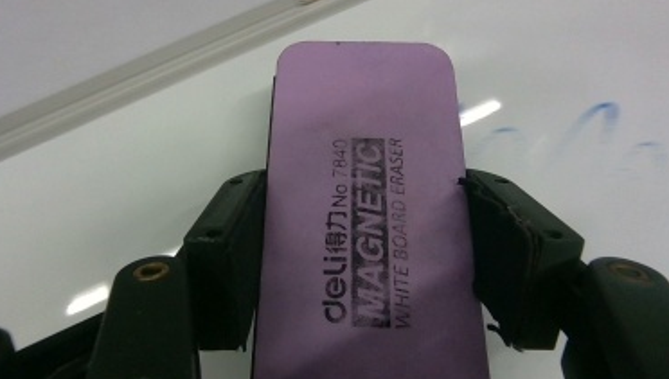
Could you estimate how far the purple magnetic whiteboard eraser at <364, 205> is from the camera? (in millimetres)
about 87 millimetres
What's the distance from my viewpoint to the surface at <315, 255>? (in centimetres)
about 8.2 centimetres
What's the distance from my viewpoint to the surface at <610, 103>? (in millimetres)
about 135 millimetres
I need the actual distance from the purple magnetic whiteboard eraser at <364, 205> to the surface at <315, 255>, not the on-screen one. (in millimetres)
about 15 millimetres
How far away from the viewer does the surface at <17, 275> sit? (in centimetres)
about 12.3 centimetres
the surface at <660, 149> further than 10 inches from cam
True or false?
false
